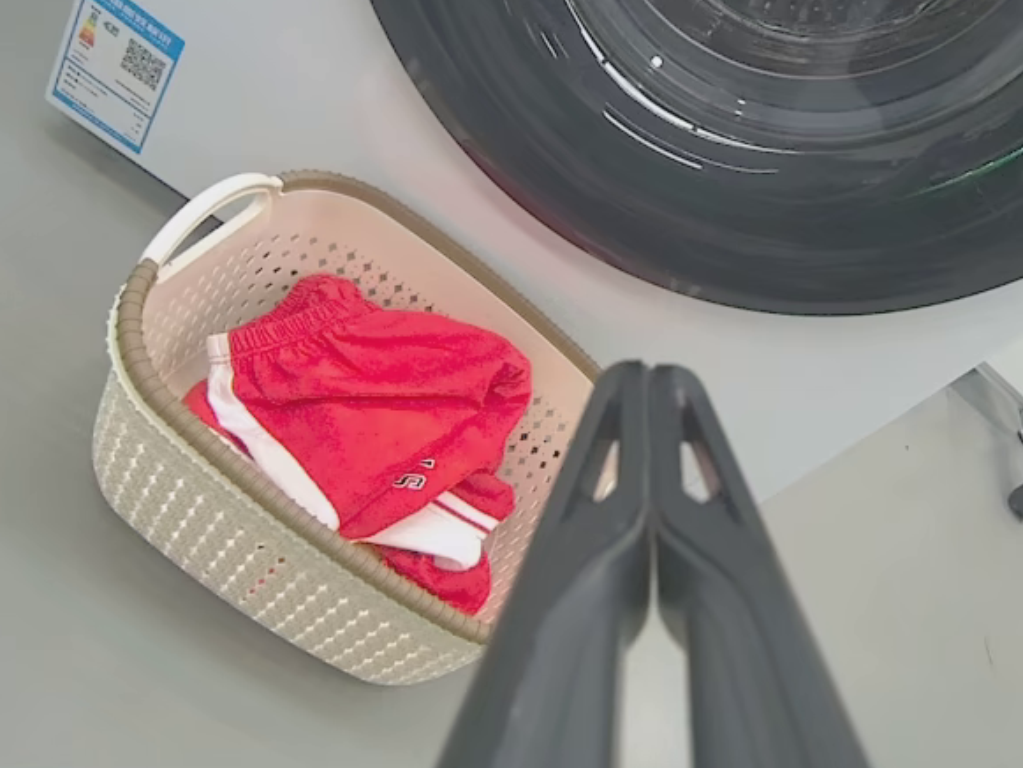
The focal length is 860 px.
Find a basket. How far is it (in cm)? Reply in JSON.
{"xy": [303, 578], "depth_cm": 39.4}
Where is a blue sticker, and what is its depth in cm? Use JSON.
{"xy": [122, 50], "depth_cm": 50.1}
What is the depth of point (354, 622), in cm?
40.8
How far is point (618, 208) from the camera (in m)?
0.464
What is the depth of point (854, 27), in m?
0.447
